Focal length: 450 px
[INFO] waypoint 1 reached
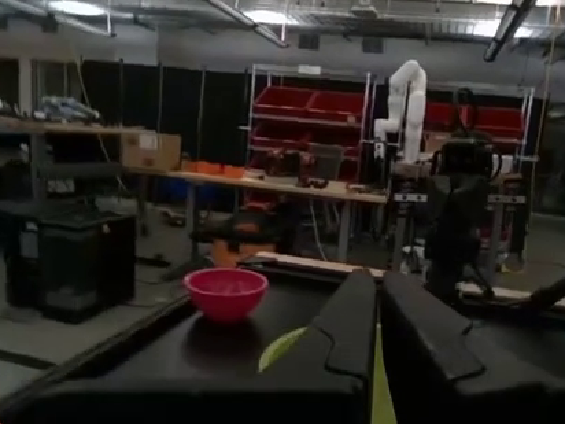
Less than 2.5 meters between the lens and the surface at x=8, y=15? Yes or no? no
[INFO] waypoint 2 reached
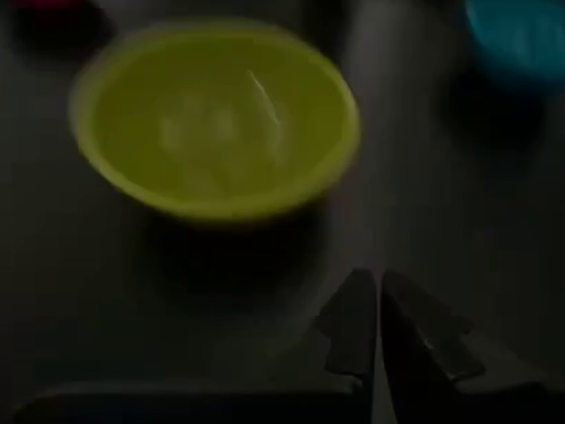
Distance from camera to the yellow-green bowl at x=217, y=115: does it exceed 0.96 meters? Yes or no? no
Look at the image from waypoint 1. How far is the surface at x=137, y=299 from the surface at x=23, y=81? 2.73 meters
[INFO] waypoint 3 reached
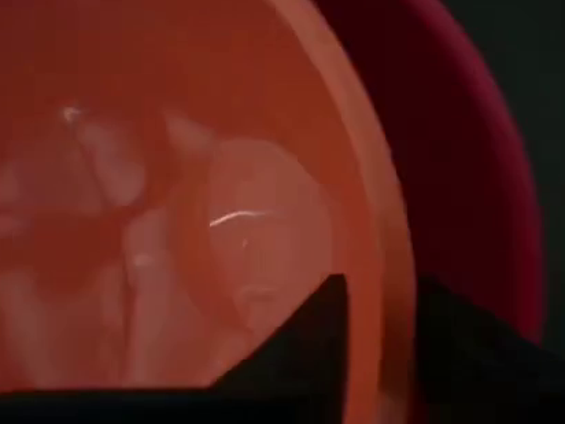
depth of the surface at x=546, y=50 0.23 meters
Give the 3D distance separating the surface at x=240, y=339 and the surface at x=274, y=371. 0.15 meters
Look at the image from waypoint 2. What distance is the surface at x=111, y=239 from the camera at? 0.35 meters
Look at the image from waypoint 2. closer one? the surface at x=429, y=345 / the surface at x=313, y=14 the surface at x=429, y=345
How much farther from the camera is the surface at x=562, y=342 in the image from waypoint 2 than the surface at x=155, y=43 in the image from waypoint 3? 0.13 meters
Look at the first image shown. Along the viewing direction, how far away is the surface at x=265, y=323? 0.65 meters
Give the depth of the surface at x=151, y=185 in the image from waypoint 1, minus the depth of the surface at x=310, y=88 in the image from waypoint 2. 3.64 meters
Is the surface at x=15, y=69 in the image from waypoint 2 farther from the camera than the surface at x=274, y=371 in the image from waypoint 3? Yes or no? yes
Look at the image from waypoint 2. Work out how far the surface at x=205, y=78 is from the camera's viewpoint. 0.39 meters
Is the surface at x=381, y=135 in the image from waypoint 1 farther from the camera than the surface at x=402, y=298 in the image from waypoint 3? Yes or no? yes
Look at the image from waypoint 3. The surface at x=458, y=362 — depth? 0.07 meters
